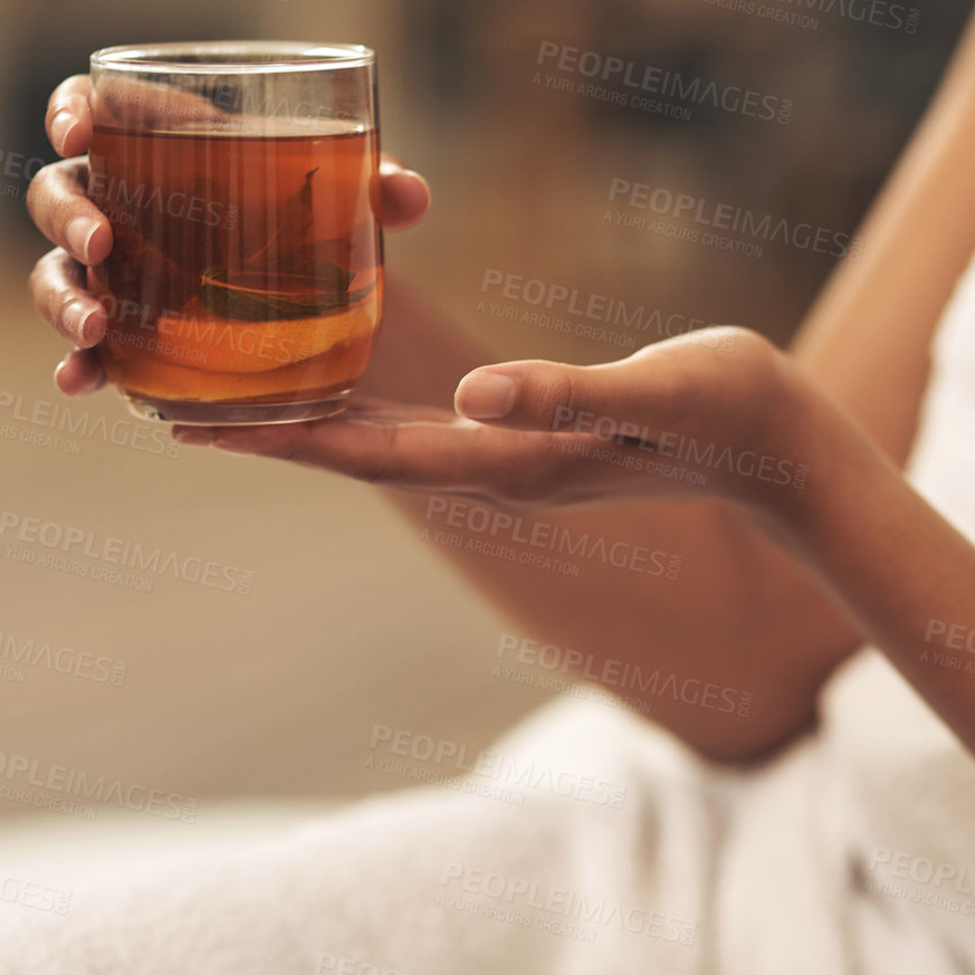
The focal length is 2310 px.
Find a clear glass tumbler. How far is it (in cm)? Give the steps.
Location: (239, 227)
Opposite edges: (231, 41), (242, 420)
Span in pixels = sqrt((242 - 231)^2 + (420 - 41)^2) = 379 px
Actual span ≈ 9.5 cm
Depth = focal length * actual span / span in pixels = 2310 * 9.5 / 379 = 57.9 cm
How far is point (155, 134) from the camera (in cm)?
57.5
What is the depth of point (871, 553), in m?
0.60
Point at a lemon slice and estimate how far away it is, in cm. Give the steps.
Location: (256, 340)
Opposite edges: (155, 349), (374, 327)
Span in pixels = sqrt((374 - 155)^2 + (349 - 327)^2) = 220 px
Actual span ≈ 5.5 cm
Depth = focal length * actual span / span in pixels = 2310 * 5.5 / 220 = 57.8 cm
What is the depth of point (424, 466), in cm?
57.0
